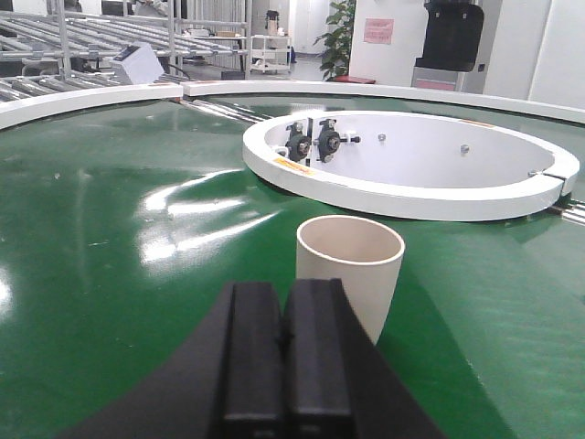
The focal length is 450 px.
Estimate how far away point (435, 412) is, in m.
0.311
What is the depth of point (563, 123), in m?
1.363
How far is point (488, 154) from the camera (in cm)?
103.2
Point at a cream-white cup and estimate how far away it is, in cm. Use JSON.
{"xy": [356, 251], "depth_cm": 36.3}
